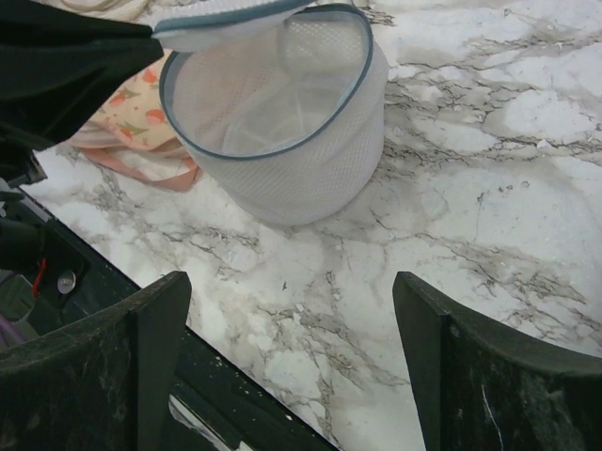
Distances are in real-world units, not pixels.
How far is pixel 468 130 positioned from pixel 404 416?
0.828 feet

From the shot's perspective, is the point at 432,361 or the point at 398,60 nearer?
the point at 432,361

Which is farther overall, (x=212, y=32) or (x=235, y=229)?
(x=235, y=229)

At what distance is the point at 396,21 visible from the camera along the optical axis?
41.0 cm

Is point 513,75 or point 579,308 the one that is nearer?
point 579,308

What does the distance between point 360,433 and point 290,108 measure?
296mm

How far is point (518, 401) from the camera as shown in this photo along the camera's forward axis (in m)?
0.062

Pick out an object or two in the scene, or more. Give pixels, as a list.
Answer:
- open bag (282, 141)

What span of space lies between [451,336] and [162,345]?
0.081 meters

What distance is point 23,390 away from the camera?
0.061 m

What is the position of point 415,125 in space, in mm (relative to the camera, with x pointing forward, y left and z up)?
(380, -107, 94)

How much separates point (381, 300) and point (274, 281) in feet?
0.353

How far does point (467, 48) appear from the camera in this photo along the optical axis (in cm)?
37.6

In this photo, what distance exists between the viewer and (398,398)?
0.336 metres

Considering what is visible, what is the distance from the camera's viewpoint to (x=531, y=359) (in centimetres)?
6.8

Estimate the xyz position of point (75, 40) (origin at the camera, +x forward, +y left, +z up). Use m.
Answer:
(0.187, 0.103, 0.084)

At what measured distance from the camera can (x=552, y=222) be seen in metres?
0.319

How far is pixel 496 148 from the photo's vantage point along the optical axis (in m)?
0.347
